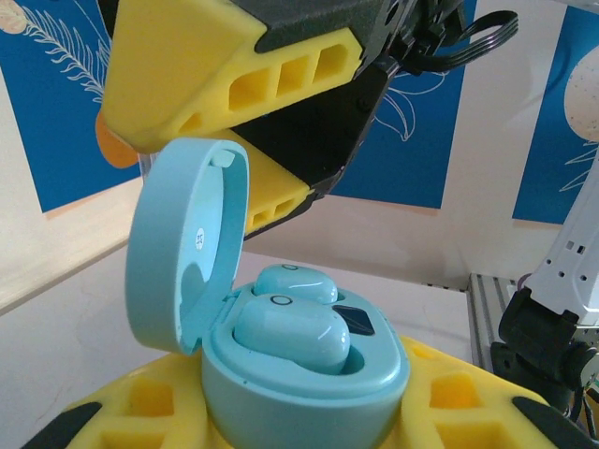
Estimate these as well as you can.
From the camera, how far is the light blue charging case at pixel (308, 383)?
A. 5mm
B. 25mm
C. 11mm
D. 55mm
D
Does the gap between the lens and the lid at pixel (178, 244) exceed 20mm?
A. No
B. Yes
B
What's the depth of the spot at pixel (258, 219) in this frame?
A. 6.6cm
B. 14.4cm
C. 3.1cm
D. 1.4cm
B
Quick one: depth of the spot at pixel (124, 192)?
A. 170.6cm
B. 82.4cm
B
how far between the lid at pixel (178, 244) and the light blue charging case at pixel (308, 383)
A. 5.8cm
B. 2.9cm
B
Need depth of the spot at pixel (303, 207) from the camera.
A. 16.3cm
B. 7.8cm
A
